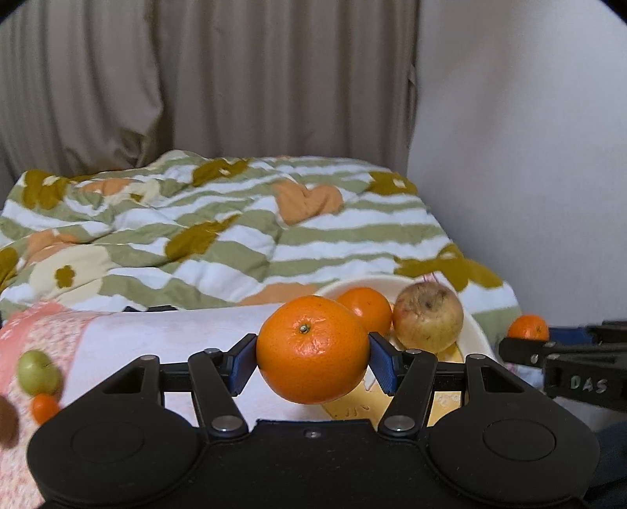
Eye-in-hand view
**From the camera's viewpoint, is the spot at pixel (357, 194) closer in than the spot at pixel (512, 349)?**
no

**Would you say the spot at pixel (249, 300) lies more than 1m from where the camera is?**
no

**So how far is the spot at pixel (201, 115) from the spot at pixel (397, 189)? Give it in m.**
0.892

